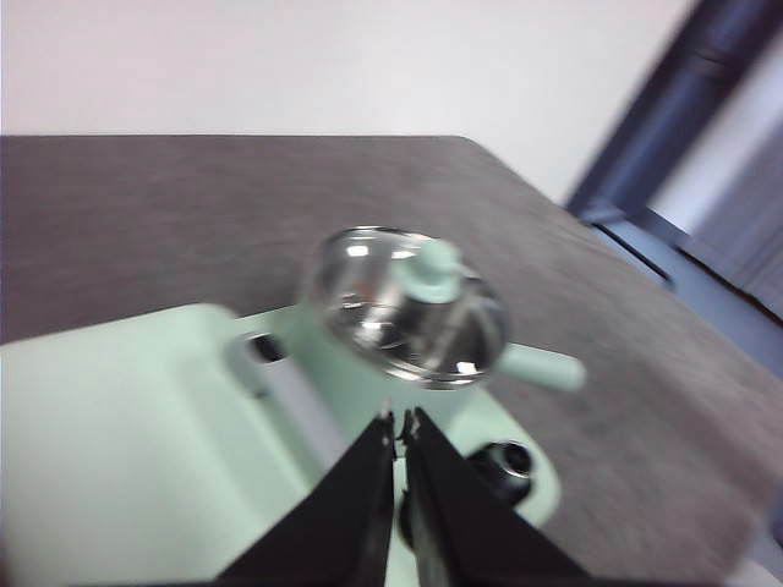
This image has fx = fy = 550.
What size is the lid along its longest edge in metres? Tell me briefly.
0.152 metres or so.

